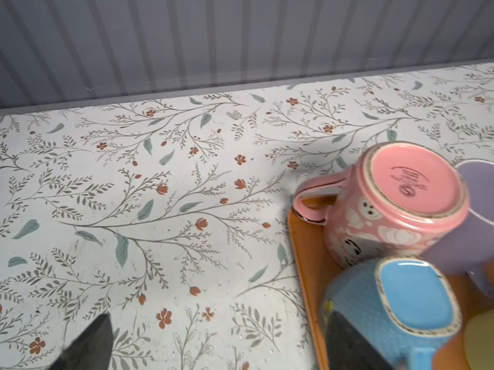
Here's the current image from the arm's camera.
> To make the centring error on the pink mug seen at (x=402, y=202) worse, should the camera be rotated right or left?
left
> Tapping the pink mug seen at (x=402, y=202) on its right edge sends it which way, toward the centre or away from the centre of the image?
toward the centre
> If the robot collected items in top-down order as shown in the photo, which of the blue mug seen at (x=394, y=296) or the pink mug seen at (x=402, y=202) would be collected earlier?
the pink mug
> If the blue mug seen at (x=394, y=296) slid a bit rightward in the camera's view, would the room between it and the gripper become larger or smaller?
larger
